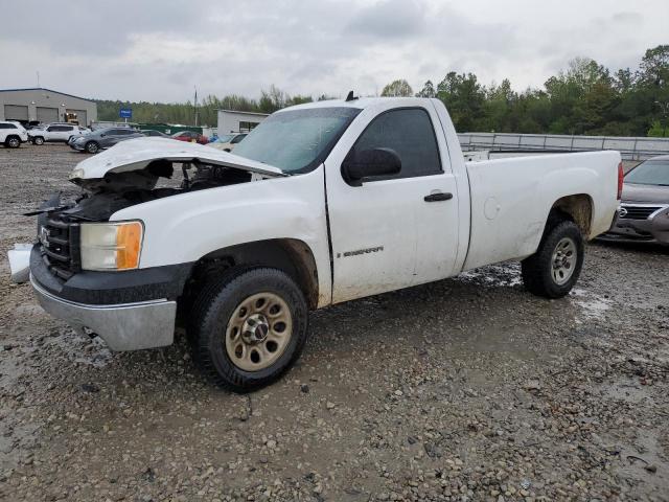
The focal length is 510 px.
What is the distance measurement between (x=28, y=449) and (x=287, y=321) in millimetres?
1581

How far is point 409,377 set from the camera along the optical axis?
3570 mm

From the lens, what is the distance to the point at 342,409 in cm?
315

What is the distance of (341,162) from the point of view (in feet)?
11.4

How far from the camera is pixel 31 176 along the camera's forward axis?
15.9 meters

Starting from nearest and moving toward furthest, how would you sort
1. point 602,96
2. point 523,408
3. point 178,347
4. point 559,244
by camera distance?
point 523,408, point 178,347, point 559,244, point 602,96

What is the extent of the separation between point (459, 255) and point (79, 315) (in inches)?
110

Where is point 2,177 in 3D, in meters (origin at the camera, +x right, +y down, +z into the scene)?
(-9.95, -2.21, 15.15)

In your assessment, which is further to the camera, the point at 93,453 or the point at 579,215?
the point at 579,215

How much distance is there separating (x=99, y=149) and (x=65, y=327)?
96.1ft

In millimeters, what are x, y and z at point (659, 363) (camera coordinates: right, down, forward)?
(2517, 871, 3920)

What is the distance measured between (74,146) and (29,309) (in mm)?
29280

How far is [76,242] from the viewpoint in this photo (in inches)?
111

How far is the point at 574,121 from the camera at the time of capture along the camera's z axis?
72.0 metres

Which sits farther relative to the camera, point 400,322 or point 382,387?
point 400,322

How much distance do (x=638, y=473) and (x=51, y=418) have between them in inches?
129

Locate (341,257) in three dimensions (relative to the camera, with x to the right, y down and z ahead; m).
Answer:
(0.05, 0.05, 3.47)

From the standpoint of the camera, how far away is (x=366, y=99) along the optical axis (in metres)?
4.00

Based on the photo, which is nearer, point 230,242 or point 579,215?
point 230,242

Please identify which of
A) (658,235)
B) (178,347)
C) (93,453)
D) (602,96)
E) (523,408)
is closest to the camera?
(93,453)

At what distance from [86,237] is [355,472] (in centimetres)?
194

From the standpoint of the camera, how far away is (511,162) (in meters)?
4.47

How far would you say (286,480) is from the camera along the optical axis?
254 centimetres
